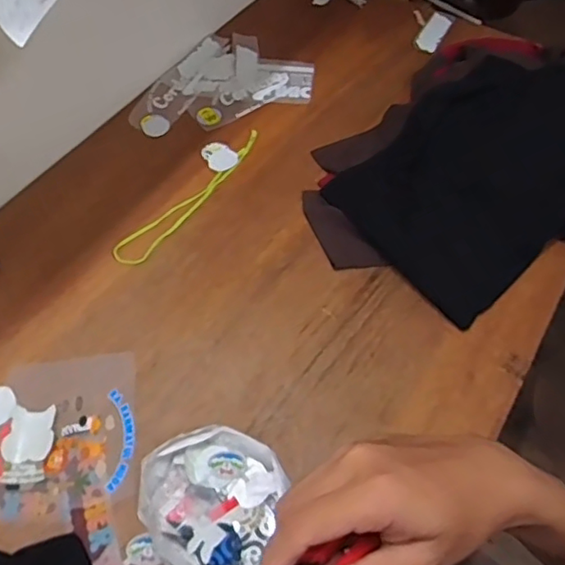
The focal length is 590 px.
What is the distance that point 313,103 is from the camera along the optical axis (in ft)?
3.892

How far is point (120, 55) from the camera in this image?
1.176 m

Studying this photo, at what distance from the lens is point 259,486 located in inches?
31.36

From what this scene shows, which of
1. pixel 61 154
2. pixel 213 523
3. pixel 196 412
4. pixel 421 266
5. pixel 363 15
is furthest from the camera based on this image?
pixel 363 15

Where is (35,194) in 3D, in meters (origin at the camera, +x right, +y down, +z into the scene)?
(-0.468, -0.168, 1.084)

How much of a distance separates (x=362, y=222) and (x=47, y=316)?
1.808 ft

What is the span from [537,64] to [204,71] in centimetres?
68.7

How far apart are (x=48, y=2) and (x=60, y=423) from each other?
571 mm

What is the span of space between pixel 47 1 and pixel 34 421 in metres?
0.567

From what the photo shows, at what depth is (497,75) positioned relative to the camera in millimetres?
1132

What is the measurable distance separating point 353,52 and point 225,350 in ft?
2.399

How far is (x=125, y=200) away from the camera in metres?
1.075

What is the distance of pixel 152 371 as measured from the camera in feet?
2.960

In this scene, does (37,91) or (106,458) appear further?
(37,91)

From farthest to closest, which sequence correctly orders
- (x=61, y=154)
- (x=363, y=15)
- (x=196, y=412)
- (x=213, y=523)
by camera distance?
1. (x=363, y=15)
2. (x=61, y=154)
3. (x=196, y=412)
4. (x=213, y=523)

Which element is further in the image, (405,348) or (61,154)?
(61,154)

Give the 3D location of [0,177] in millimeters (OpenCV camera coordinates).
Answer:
(-516, -193, 1039)

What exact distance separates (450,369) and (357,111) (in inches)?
21.13

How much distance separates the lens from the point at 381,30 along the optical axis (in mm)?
1300

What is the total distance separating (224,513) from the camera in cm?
78.9

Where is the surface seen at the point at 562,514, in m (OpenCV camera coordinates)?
(0.152, 0.123, 0.346)

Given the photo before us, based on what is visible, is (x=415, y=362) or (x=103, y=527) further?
(x=415, y=362)

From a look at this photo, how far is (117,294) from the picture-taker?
0.967 metres
